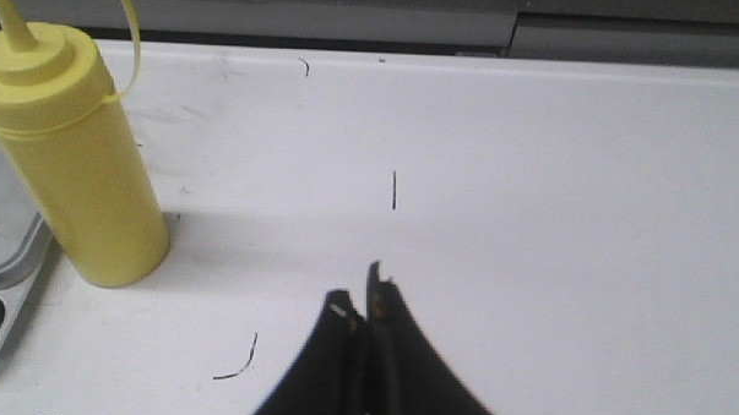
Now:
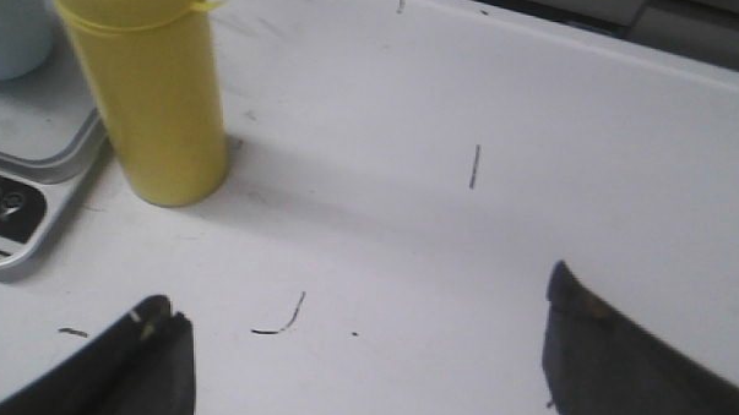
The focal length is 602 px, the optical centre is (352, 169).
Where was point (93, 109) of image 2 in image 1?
[36, 213]
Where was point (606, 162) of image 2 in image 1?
[509, 167]
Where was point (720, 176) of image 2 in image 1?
[610, 159]
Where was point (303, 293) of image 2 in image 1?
[255, 334]
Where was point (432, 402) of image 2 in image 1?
hidden
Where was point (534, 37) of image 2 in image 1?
[429, 73]
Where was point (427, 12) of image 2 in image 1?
[331, 71]
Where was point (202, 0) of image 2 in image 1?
[111, 93]
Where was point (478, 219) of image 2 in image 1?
[406, 239]
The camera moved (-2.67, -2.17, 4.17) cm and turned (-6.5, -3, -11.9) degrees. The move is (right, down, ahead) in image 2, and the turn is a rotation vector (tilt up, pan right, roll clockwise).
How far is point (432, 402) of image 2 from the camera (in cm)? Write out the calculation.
In image 1: hidden, so can't triangulate
Depth by eye ≈ 32.6 cm
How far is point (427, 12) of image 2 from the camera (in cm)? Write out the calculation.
In image 1: (331, 71)
Lens distortion: small
With the camera's turn undone = (331, 71) rotated by (6.5, 3, 11.9) degrees = (391, 1)
Disparity in x = 391 − 427 = -36 px
Pixels from centre = 391 − 352 = 39 px
Depth = (focal length × move right − pixels from centre × move ahead) / disparity = (602 × (-2.67) − 39 × 4.17) / (-36) = (-1607.34 − 162.63) / (-36) = -1769.97 / (-36) = 49.2 cm
